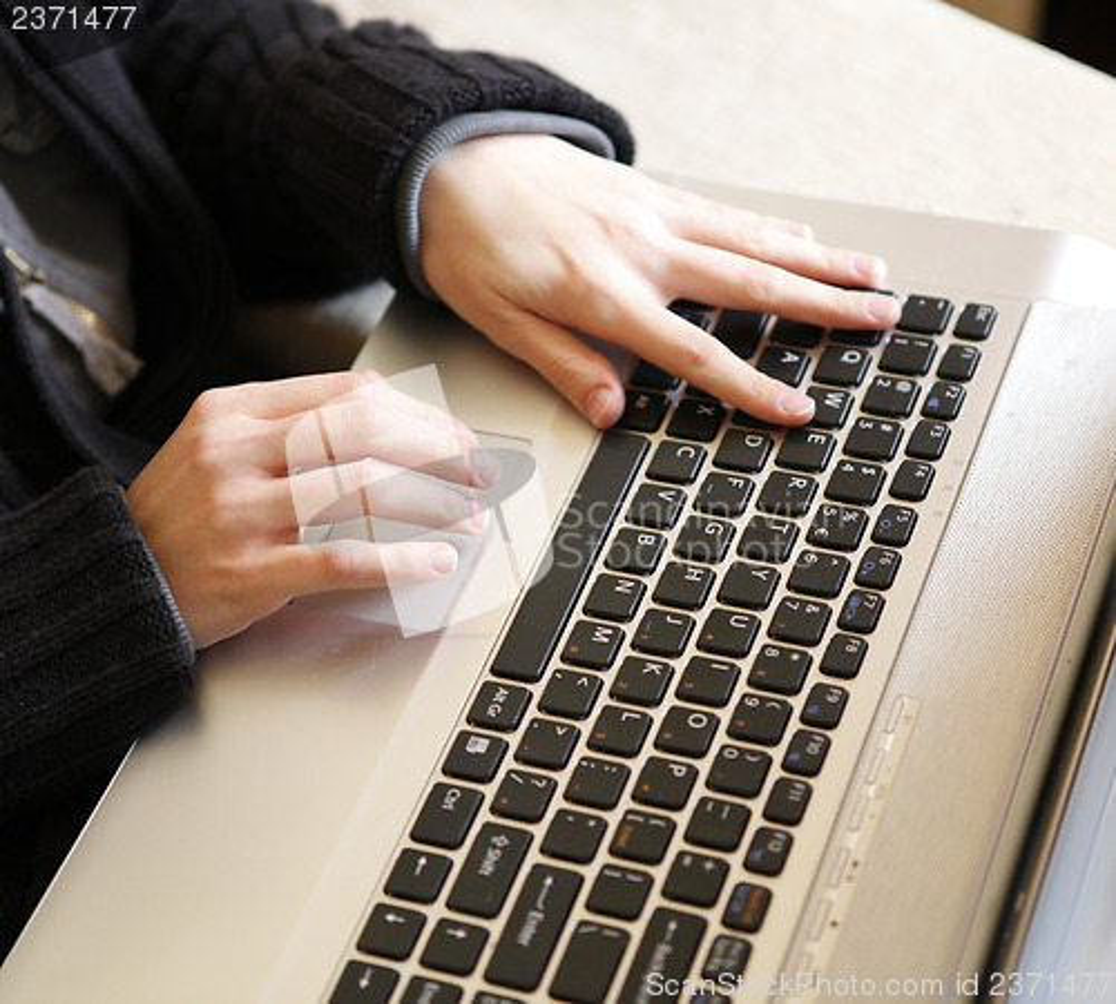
<question>how far away is point (994,166) from the camera in this shot
Give it in centimetres. Round it. Digits only.</question>
<answer>95</answer>
<question>The ribbed cuff located at (463,134) is less than 200 cm from camera, true? True or false?</question>
<answer>true</answer>
<question>Under 40 cm from the camera, the black keyboard key located at (574,561)? True or false?</question>
<answer>false</answer>
<question>From where this photo was taken, how far away is point (851,853) (centimetres)? Round it. Digits only.</question>
<answer>68</answer>
